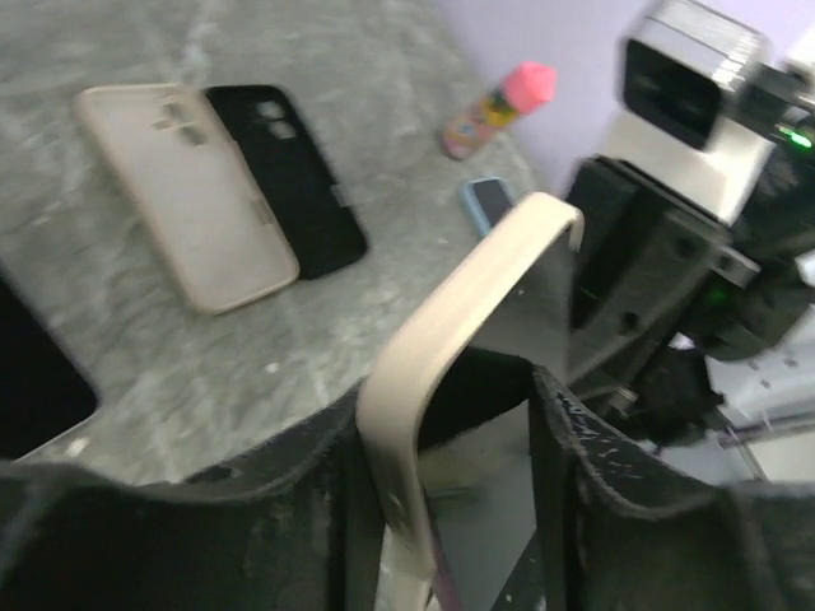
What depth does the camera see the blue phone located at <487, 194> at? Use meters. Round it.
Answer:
Approximately 0.59 meters.
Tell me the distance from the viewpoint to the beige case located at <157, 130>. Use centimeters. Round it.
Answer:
Approximately 35 centimeters.
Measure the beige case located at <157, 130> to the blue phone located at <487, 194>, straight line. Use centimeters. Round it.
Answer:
Approximately 32 centimeters.
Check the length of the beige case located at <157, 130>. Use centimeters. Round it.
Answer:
Approximately 16 centimeters.
